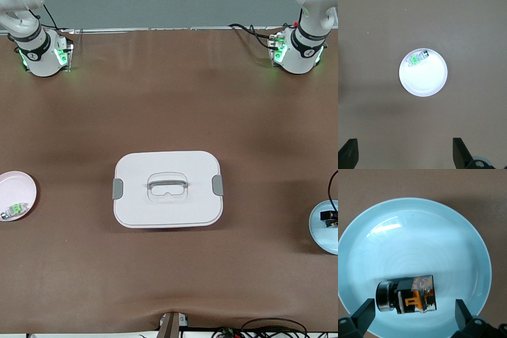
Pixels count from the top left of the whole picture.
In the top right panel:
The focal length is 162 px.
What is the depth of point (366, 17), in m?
0.610
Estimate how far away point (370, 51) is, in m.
0.626
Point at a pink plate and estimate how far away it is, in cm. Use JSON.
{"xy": [423, 80], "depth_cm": 63.5}
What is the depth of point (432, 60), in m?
0.622
